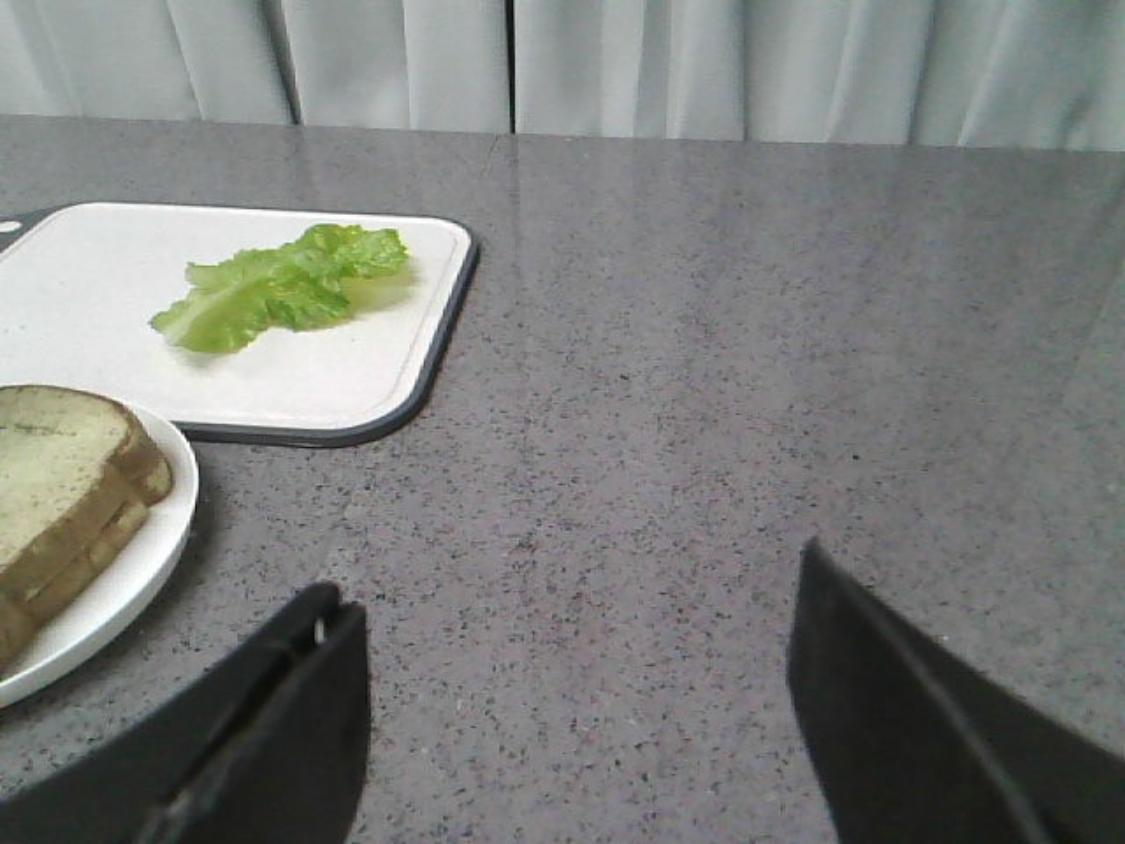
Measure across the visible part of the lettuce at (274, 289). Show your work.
Actual size ≈ 15.0 cm
Edge pixels: (153, 327), (405, 250)
Size in pixels = √((405 − 153)² + (327 − 250)²) = 264 px
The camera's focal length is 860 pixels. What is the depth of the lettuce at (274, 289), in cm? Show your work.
Depth = focal length × actual size / size in pixels = 860 × 15.0 / 264 = 48.9 cm
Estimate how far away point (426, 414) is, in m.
0.452
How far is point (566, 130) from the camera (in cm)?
77.7
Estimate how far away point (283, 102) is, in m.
0.781
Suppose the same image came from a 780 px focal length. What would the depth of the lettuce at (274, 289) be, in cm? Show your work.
Depth = focal length × actual size / size in pixels = 780 × 15.0 / 264 = 44.3 cm
